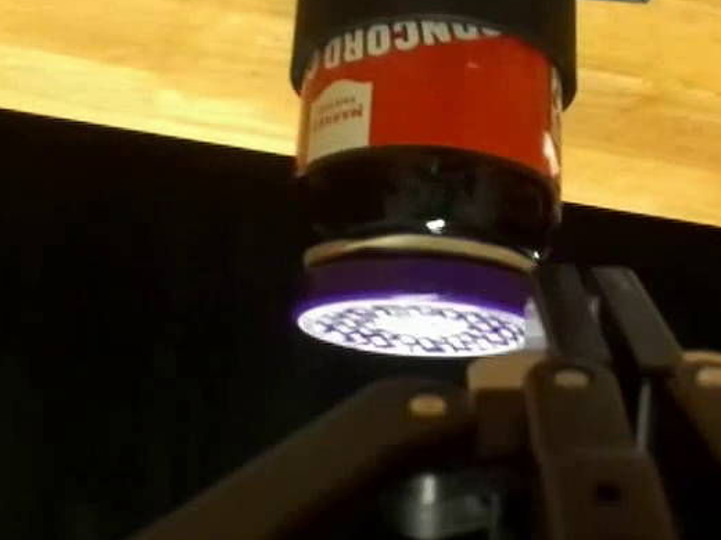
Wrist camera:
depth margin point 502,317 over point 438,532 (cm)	12.2
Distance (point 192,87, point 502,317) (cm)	26.1
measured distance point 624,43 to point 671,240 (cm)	43.6
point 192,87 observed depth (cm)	46.2
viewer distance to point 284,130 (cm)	50.3
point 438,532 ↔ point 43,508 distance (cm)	60.0
